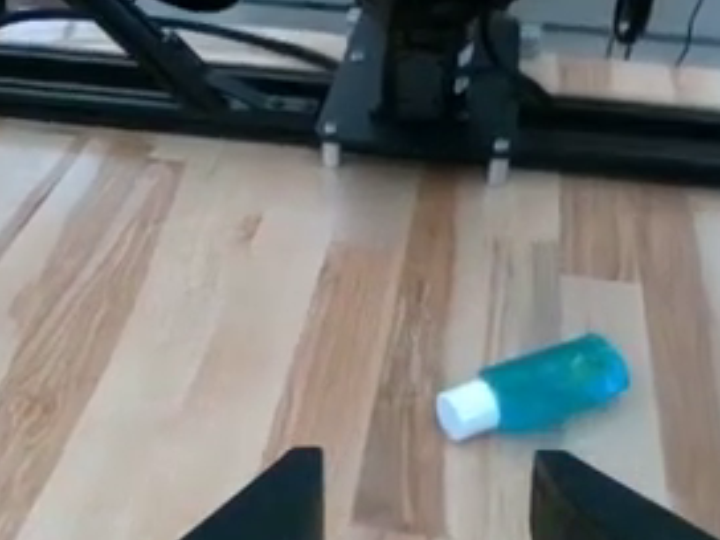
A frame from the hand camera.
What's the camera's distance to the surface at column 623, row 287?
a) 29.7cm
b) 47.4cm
b) 47.4cm
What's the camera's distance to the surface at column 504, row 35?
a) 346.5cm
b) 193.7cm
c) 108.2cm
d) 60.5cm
d) 60.5cm
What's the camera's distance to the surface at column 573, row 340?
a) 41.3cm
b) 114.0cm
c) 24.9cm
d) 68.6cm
a) 41.3cm
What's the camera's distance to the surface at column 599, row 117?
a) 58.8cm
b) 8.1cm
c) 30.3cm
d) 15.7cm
a) 58.8cm
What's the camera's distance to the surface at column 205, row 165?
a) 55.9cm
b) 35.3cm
a) 55.9cm
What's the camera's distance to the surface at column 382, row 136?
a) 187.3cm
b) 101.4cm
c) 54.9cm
c) 54.9cm
